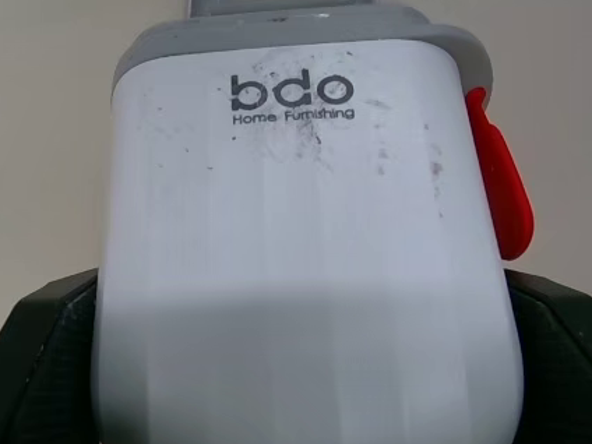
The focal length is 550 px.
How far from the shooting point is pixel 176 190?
3.08 inches

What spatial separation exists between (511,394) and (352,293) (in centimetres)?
2.4

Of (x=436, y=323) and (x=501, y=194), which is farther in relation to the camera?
(x=501, y=194)

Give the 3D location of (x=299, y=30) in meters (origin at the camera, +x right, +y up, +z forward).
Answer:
(0.000, 0.031, 0.090)

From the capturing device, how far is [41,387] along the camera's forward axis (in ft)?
0.205

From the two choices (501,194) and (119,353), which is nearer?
(119,353)

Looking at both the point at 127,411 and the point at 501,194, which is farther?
the point at 501,194

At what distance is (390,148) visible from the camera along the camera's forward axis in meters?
0.081

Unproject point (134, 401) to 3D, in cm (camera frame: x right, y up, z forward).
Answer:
(-2.0, -2.3, 6.7)

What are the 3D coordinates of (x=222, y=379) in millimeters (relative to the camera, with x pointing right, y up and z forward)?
(-9, -19, 67)

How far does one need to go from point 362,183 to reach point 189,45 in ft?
0.121

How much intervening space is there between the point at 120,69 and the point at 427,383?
6.9cm

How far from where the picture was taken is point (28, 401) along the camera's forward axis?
59mm

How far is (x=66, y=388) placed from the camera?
0.070m

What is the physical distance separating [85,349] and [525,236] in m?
0.074

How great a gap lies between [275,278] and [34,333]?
0.106ft

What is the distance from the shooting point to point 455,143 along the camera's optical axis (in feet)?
0.280

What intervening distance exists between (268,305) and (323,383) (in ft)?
0.039

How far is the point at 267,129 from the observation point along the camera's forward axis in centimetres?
8.2

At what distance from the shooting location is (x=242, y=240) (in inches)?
2.92

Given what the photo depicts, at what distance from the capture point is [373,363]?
6.8 cm
